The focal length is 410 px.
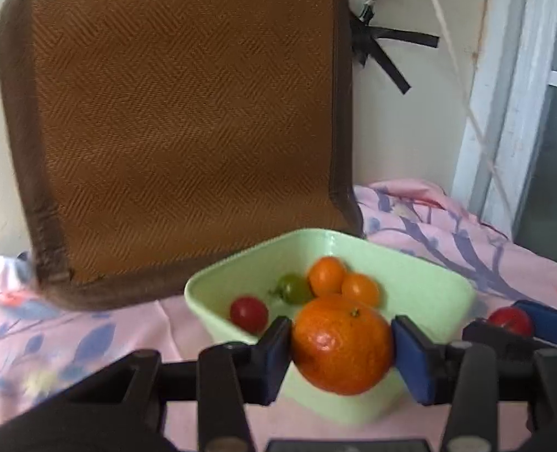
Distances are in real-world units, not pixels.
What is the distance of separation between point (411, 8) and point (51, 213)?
0.51 meters

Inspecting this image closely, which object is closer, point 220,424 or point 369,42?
point 220,424

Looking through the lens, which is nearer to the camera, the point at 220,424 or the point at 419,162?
the point at 220,424

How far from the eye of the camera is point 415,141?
585 millimetres

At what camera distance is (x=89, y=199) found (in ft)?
1.27

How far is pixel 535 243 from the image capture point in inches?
22.28

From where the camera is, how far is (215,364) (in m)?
0.09

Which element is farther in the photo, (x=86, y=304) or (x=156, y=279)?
(x=156, y=279)

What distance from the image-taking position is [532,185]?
0.55 metres

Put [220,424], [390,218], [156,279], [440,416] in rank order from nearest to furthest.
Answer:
[220,424], [440,416], [156,279], [390,218]

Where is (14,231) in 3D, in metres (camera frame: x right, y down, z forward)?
(-0.285, 0.005, 0.371)

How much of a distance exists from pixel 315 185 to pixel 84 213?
0.27m

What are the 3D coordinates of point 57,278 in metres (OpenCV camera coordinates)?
(-0.224, 0.051, 0.366)

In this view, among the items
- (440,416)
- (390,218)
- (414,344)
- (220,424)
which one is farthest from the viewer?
(390,218)

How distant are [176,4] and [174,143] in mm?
139

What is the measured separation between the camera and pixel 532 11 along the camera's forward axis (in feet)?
1.59

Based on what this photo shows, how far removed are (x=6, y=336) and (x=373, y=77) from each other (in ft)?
1.66

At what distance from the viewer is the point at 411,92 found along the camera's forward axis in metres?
0.54

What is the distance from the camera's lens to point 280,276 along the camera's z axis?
1.173 ft

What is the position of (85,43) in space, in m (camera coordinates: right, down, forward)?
(-0.185, -0.166, 0.323)

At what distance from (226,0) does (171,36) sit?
6.5 centimetres

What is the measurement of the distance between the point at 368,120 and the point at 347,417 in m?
0.41

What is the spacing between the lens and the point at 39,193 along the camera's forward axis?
0.36 metres
